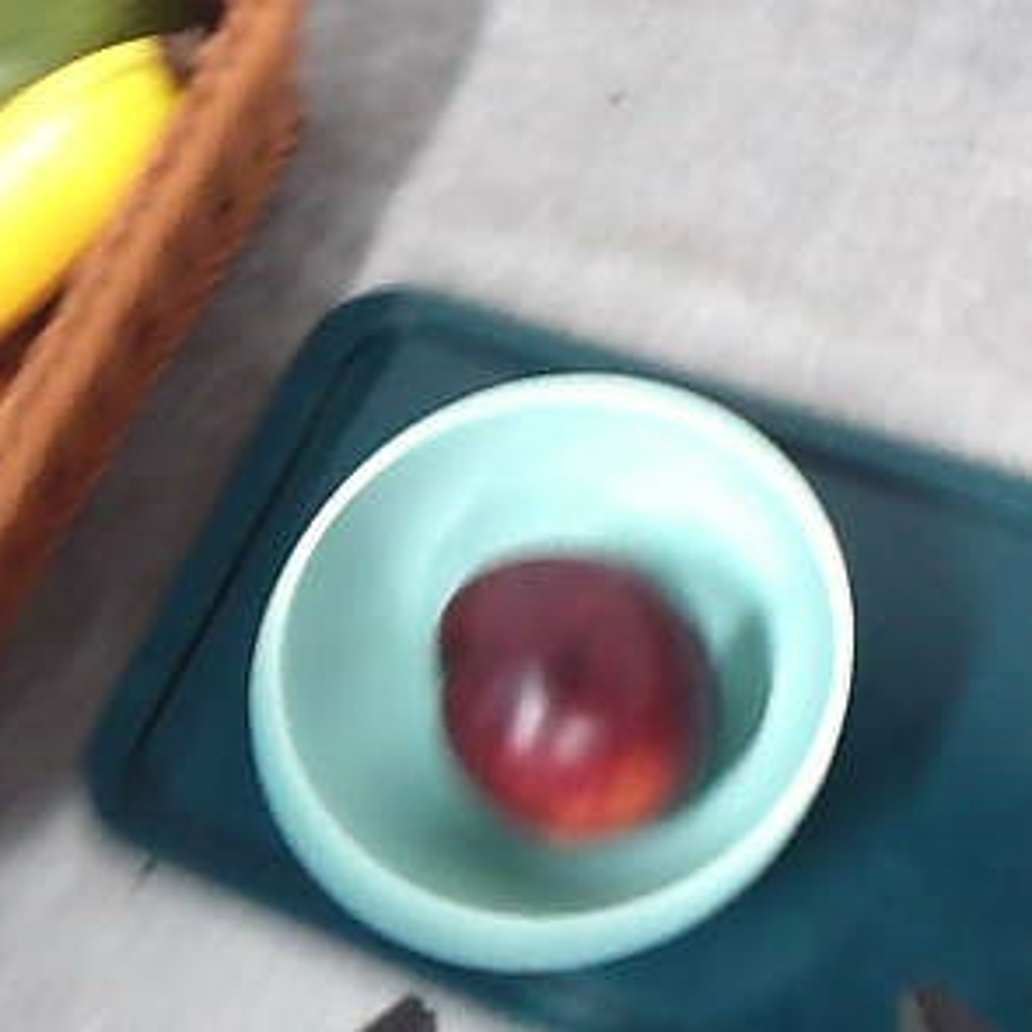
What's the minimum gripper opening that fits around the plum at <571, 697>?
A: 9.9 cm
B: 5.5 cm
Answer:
B
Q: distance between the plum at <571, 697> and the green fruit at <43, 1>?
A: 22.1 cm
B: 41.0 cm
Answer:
A
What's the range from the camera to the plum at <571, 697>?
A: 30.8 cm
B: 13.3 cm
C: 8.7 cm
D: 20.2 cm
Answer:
A
